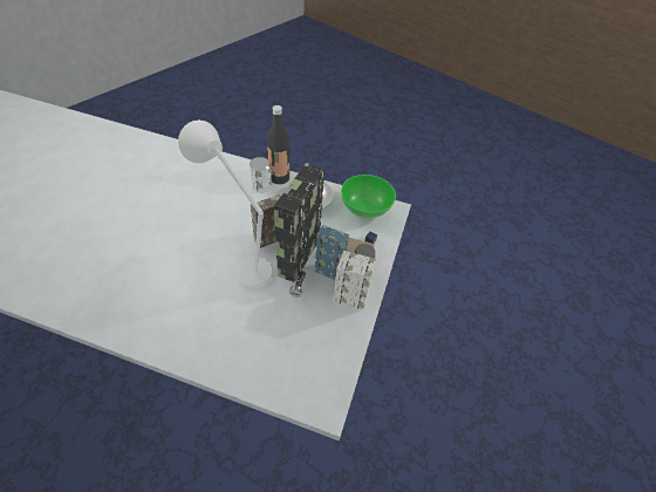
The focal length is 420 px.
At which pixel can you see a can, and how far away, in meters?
[260,175], 1.459 meters

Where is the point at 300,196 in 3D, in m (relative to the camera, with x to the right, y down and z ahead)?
(-0.072, -0.130, 1.083)

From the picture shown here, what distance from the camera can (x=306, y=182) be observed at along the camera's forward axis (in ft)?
3.672

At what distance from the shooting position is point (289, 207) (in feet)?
3.456

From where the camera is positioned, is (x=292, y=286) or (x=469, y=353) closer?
(x=292, y=286)

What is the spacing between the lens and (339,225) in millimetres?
1446

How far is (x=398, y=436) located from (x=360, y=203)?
1.055 m

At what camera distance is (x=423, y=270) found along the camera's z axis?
242.8 cm

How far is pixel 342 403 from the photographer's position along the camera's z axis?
105.7cm

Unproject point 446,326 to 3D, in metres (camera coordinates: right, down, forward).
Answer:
(0.628, 0.423, 2.198)

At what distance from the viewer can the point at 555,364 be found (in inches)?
82.39

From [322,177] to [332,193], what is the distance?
1.076 feet

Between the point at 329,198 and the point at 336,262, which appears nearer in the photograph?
the point at 336,262

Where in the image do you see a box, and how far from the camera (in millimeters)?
(329, 251), 1204 millimeters

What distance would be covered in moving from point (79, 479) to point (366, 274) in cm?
146.9

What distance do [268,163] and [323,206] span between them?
249 millimetres

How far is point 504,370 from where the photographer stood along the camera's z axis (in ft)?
6.749

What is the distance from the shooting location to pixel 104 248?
1.322m

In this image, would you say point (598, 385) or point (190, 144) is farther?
point (598, 385)
